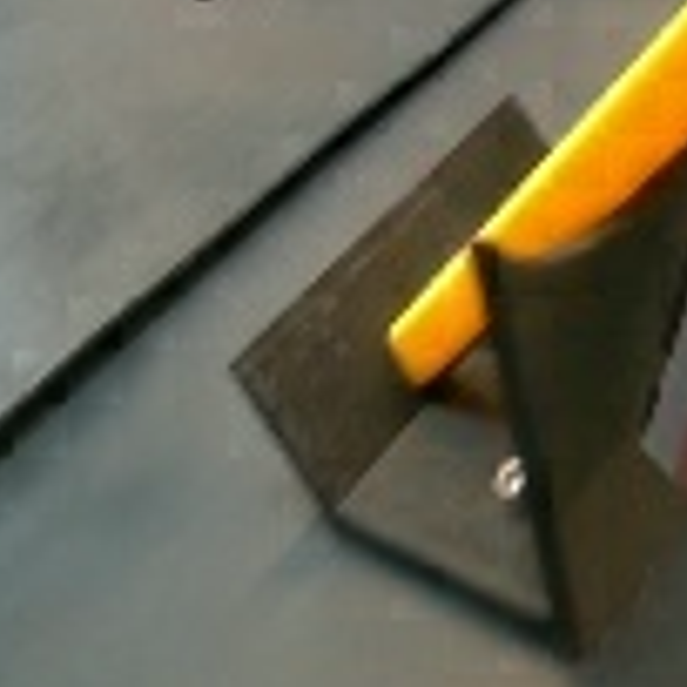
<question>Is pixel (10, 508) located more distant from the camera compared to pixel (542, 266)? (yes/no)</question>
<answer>yes</answer>
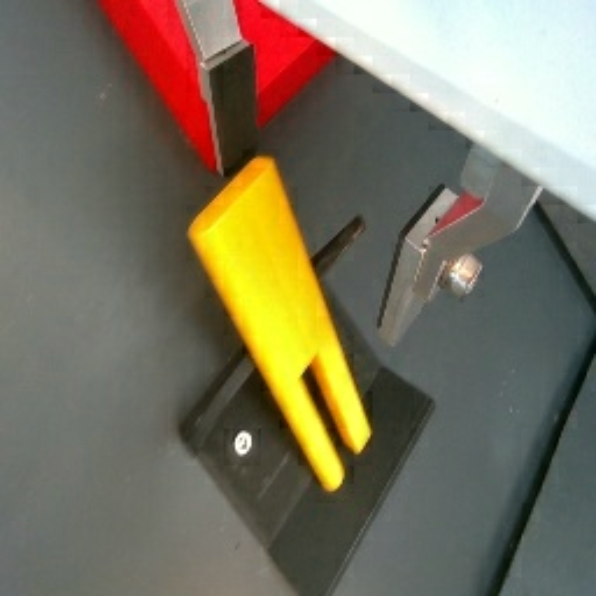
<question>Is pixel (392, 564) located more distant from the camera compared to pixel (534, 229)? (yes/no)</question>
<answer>no</answer>
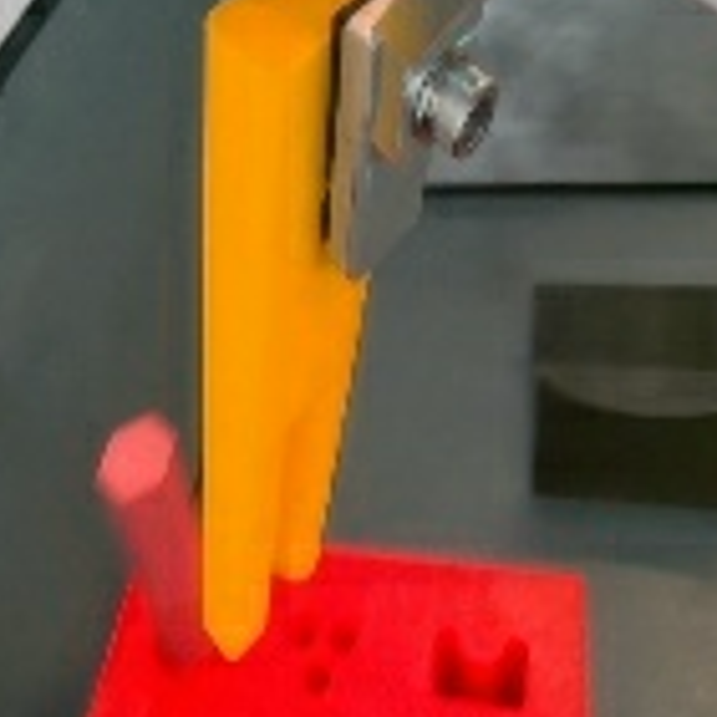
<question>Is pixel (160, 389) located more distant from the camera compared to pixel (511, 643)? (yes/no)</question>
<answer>yes</answer>
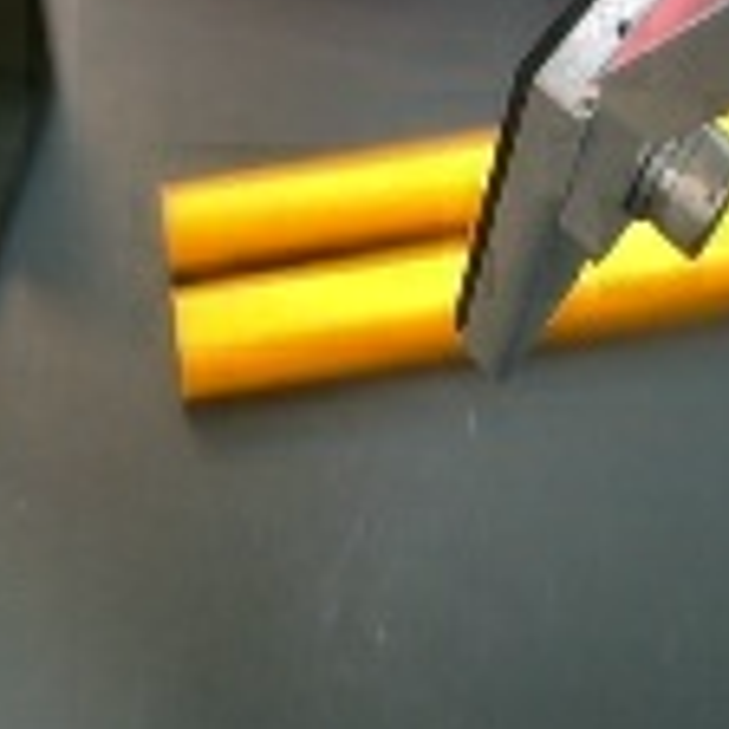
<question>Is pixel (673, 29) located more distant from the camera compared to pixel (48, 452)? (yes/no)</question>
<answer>no</answer>
